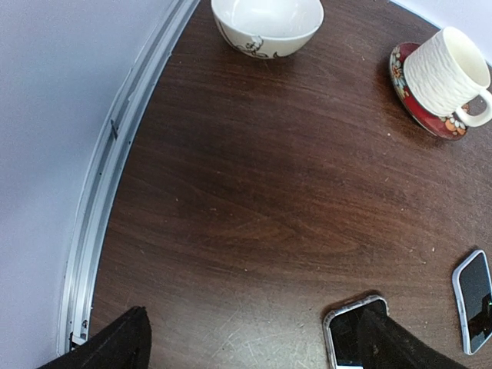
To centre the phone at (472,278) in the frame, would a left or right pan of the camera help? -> right
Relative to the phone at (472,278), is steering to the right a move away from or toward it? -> toward
